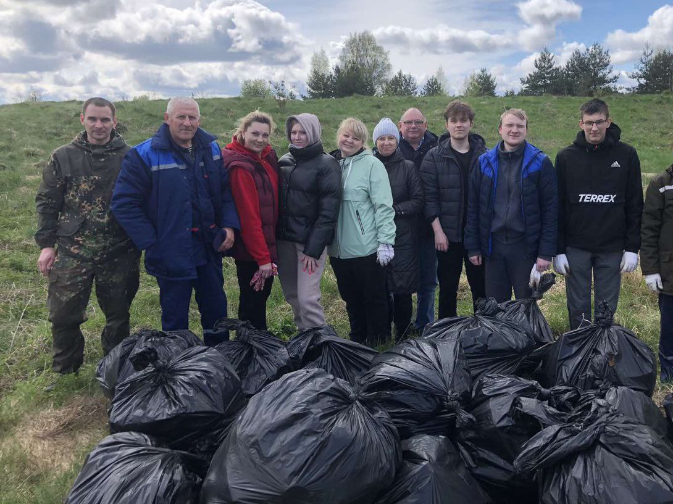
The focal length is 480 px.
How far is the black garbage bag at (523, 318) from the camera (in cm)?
298.0
